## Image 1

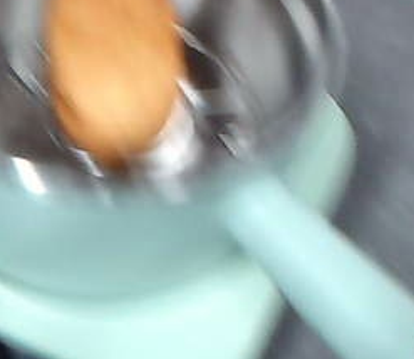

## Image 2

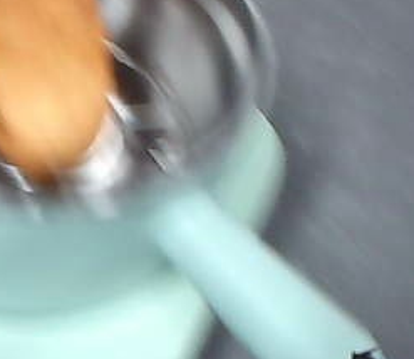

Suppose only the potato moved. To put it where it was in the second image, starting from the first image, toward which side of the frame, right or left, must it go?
left
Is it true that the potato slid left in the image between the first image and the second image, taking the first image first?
yes
